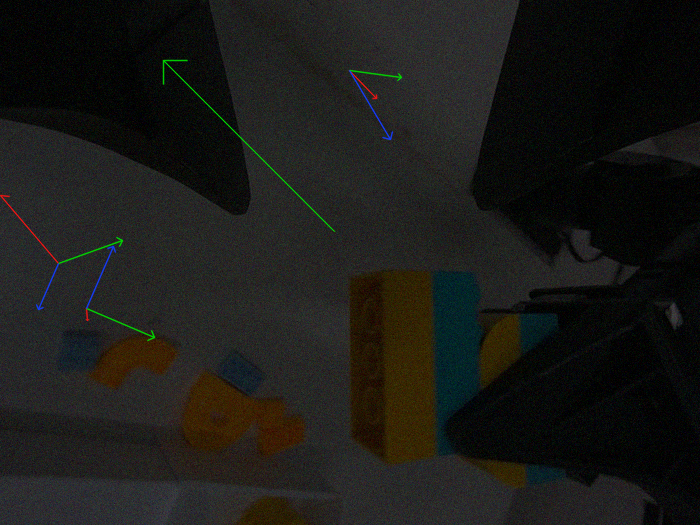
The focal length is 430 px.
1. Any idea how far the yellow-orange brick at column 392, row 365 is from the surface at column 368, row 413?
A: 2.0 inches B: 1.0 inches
B
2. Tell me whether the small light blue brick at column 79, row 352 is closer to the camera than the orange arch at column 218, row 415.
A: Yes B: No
A
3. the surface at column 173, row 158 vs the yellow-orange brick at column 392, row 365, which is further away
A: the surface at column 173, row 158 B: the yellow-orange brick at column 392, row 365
B
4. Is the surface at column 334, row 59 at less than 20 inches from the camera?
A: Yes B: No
A
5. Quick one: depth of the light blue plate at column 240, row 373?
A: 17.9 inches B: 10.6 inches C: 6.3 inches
B
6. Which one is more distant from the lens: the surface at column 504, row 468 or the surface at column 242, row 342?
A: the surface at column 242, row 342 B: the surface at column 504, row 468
A
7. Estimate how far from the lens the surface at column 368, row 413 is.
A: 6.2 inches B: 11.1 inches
A
